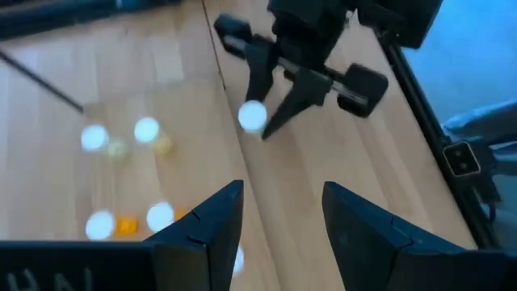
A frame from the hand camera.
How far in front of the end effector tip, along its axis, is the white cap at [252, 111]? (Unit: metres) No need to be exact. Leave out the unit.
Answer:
0.14
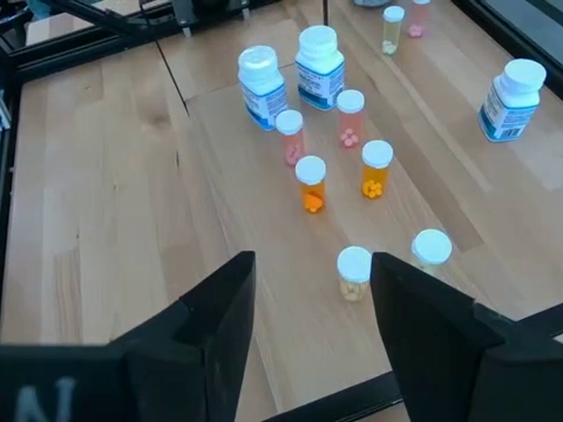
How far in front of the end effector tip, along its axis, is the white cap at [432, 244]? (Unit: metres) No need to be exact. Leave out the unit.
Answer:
0.16
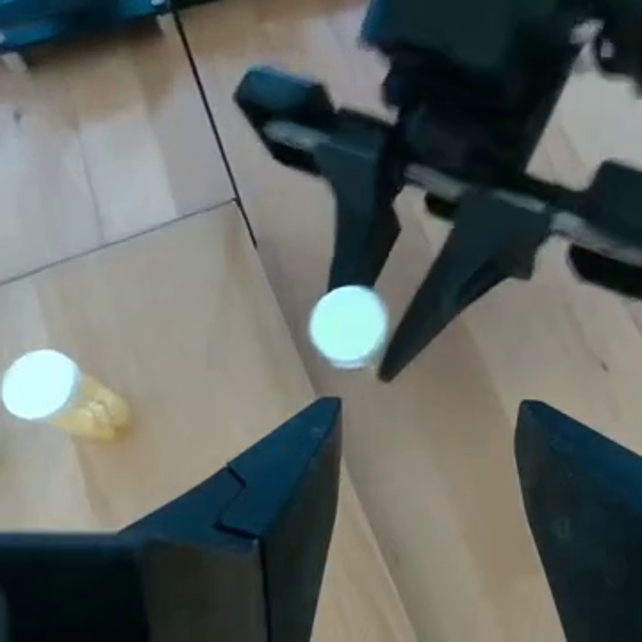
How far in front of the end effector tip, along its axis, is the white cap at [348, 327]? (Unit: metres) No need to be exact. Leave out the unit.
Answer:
0.09
